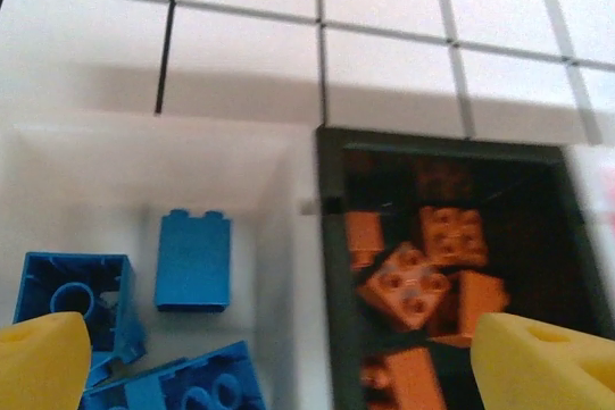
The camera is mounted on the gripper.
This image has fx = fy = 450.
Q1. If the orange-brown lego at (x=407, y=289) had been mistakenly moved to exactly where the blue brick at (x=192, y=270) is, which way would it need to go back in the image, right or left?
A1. right

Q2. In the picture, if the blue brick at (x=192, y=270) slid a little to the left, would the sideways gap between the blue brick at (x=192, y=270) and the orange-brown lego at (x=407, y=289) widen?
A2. yes

